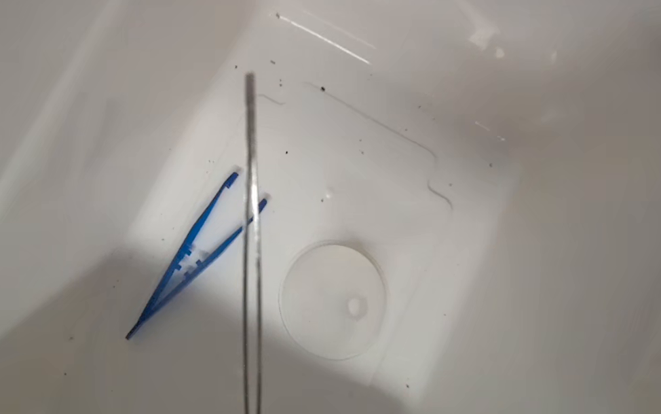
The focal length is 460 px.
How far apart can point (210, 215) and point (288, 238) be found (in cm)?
4.9

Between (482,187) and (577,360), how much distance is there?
0.128 m

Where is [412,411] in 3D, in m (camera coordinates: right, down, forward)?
(0.042, 0.105, 0.263)

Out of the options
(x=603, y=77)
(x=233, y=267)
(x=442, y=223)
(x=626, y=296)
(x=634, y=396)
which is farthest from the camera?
(x=442, y=223)

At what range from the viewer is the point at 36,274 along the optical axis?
7.34 inches

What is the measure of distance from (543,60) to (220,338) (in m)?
0.210

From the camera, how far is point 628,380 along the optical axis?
0.518ft

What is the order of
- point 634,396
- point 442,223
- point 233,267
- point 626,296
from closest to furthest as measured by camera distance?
point 634,396, point 626,296, point 233,267, point 442,223

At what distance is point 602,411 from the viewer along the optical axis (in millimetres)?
159

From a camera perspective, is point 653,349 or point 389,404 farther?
point 389,404

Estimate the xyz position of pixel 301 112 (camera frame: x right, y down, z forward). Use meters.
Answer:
(-0.021, -0.055, 0.284)

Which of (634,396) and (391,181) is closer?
(634,396)

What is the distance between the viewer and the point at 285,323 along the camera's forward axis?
0.263m

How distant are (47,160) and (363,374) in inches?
7.71

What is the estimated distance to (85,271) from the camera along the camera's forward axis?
231mm

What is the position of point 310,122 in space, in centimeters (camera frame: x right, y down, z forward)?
(-1.5, -4.9, 28.4)

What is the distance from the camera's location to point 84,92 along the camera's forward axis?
0.535ft

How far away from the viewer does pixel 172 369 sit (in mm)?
252

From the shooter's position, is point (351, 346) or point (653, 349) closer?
point (653, 349)

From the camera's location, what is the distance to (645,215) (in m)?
0.187

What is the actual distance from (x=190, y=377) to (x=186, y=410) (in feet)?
0.057

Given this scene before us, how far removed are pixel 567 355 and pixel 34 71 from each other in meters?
0.209

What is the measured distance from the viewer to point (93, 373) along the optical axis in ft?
0.804
